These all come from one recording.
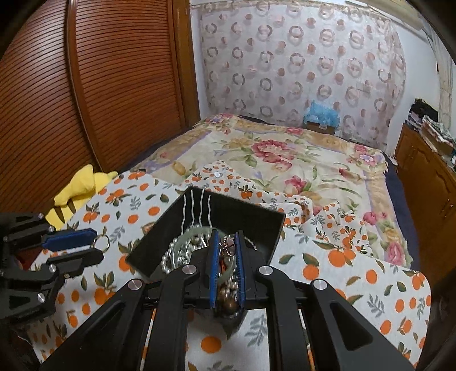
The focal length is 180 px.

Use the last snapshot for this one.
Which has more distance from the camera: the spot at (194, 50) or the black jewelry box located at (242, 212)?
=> spot at (194, 50)
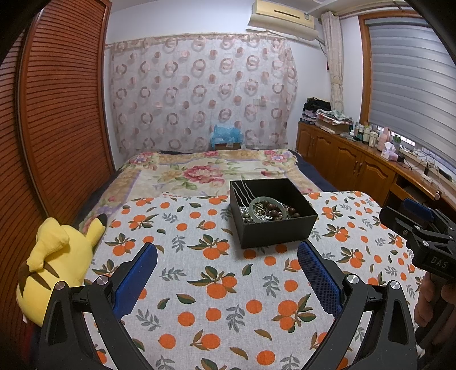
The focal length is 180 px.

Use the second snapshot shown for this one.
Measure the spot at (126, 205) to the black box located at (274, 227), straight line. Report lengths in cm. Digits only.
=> 32.9
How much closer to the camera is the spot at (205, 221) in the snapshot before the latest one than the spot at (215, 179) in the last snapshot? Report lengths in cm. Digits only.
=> 85.6
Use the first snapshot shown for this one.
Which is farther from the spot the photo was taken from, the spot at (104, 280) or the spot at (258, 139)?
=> spot at (258, 139)
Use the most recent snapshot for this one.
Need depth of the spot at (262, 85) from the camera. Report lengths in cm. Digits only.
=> 180.1
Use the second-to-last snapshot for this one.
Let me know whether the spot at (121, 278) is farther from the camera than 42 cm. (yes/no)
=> no
